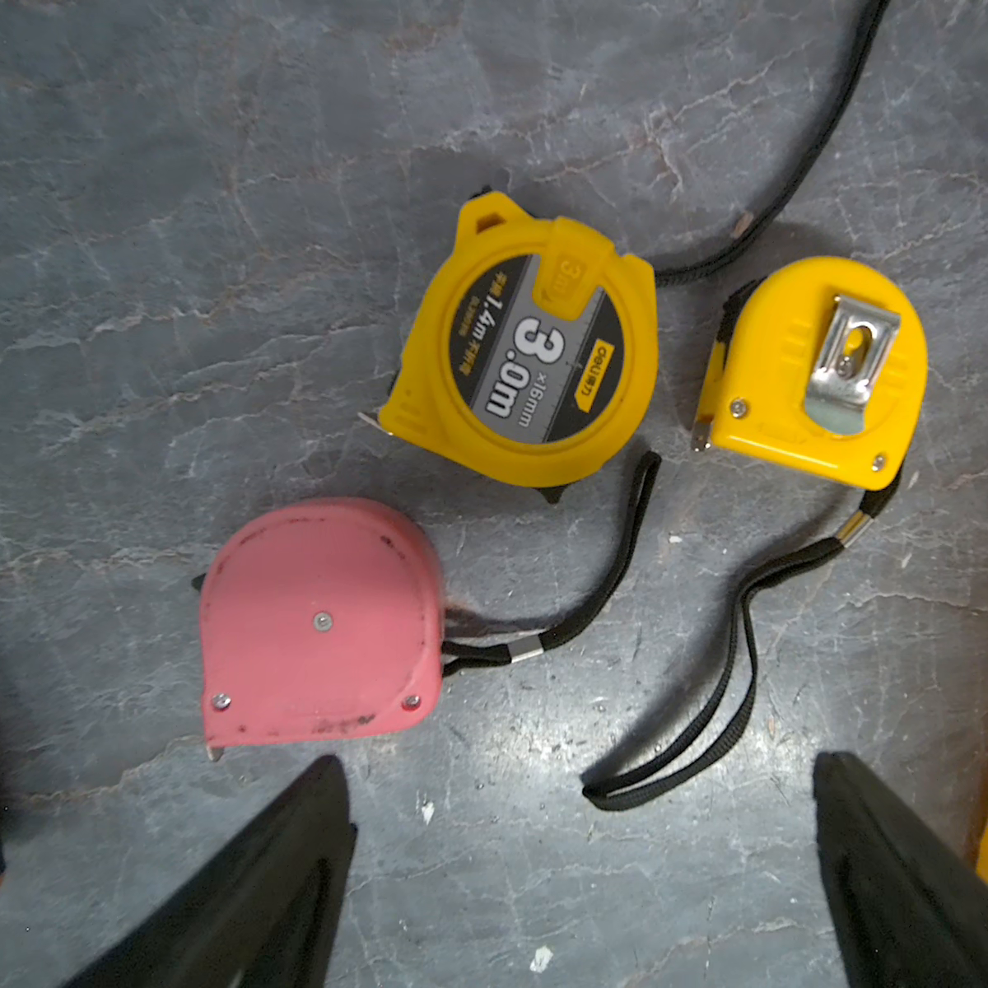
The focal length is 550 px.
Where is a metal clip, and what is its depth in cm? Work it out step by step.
Pixel: (816, 375)
Edge pixels: (819, 358), (877, 377)
Size in the image = √((877 − 819)² + (377 − 358)²) = 61 px
Actual size ≈ 1.7 cm
Distance from the camera = focal length × actual size ÷ size in the image = 550 × 1.7 ÷ 61 = 15.3 cm
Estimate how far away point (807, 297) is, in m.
0.144
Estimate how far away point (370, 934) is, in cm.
16.8
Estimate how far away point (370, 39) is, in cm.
14.7
